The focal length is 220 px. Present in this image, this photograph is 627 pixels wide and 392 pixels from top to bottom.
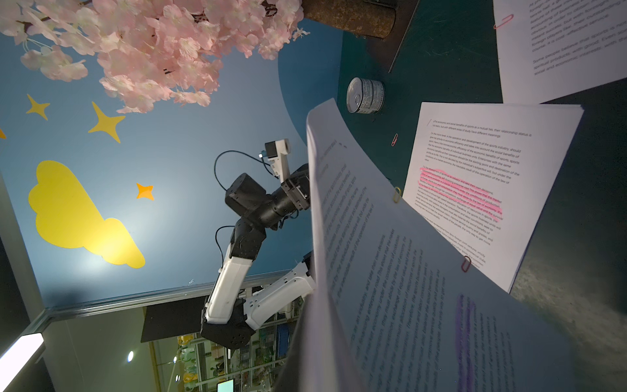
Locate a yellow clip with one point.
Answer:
(396,194)

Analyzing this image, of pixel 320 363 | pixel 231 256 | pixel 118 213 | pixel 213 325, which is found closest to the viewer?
pixel 320 363

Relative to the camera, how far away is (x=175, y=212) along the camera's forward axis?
2.521 feet

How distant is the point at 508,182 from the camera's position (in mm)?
283

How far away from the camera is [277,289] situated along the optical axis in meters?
0.58

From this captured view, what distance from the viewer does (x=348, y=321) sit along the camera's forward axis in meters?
0.09

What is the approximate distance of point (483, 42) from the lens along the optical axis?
30.9cm

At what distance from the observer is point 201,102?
16.47 inches

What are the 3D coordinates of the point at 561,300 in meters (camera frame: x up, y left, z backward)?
(-0.120, -0.269, -0.239)

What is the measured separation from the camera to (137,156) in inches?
27.03

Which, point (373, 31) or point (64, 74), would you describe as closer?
point (64, 74)

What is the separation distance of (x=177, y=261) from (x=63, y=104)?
546mm

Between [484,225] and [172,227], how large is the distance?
88.3 centimetres

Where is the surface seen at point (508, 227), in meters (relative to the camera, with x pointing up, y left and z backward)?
(-0.054, -0.251, -0.284)

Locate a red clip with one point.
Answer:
[466, 263]

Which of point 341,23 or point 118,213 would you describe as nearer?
point 341,23

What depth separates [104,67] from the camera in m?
0.32

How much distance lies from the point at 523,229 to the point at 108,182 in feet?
3.24

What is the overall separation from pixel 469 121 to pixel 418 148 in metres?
0.10
